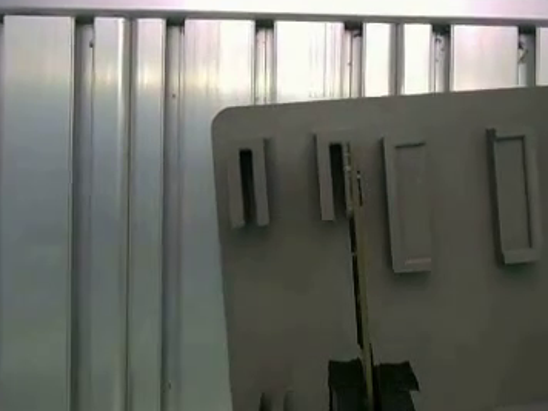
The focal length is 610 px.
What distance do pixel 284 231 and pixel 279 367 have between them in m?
0.06

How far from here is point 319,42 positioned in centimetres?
26.8

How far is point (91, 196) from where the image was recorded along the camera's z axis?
280mm

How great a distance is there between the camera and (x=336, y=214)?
0.26 metres

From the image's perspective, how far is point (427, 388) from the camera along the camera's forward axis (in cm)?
26.9

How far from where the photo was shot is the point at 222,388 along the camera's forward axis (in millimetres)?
282

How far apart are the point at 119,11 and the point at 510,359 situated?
0.764ft

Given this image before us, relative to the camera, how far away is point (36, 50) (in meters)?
0.28

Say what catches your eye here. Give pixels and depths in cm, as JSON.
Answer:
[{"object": "slotted holder", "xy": [333, 180], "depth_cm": 25.2}, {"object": "tray", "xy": [487, 316], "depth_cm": 26.5}]

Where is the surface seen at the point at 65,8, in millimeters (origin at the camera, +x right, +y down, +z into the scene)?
(-92, -88, 273)

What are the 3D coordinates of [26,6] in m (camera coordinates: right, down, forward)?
(-0.109, -0.088, 0.274)

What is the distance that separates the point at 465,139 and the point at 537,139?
0.03 m

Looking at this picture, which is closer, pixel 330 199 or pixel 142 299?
pixel 330 199

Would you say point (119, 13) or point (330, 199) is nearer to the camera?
point (330, 199)

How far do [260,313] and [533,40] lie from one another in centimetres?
17.4

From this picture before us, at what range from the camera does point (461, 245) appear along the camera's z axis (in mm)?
263

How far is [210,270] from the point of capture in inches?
10.92
